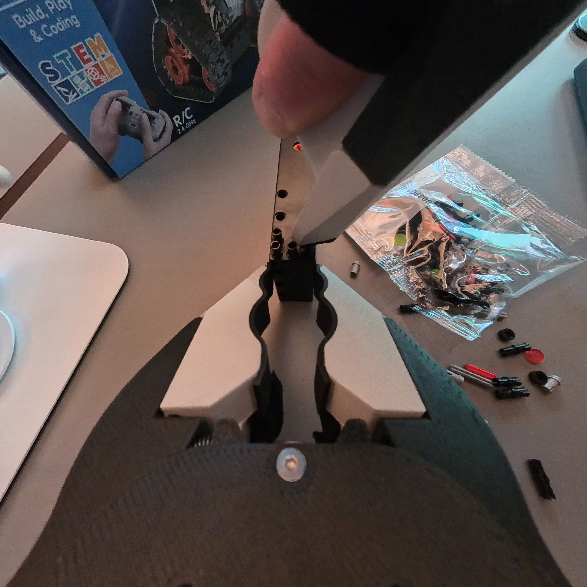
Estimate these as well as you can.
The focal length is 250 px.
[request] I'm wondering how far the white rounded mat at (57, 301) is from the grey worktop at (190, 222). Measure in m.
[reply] ~0.114 meters.
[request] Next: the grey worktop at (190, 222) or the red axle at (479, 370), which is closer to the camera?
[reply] The red axle.
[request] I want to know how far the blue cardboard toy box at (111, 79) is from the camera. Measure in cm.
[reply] ~18.6 centimeters.
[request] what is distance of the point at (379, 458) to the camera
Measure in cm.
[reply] ~5.0 centimeters.
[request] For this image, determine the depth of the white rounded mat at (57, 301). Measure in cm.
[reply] ~18.4 centimeters.
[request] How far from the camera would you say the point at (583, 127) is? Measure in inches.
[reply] ~8.8 inches.
